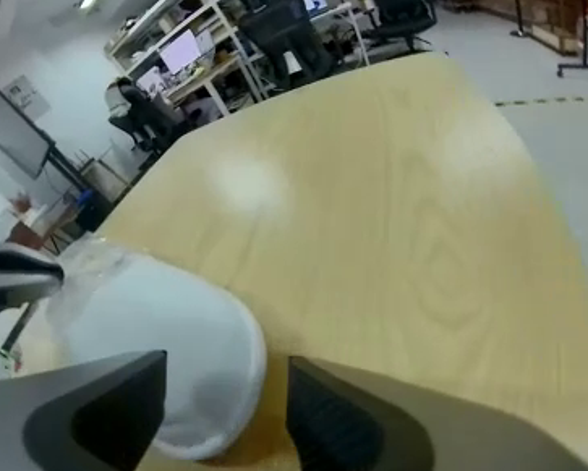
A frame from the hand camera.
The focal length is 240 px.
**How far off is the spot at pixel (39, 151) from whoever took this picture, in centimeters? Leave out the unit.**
82.4

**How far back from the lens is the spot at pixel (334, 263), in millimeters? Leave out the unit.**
157

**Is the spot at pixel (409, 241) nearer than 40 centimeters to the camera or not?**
Yes

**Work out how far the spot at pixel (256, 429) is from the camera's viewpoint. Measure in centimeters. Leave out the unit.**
10.2

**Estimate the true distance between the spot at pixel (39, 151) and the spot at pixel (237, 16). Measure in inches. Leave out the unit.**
110.5

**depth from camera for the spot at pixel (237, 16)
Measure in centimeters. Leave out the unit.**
235.9

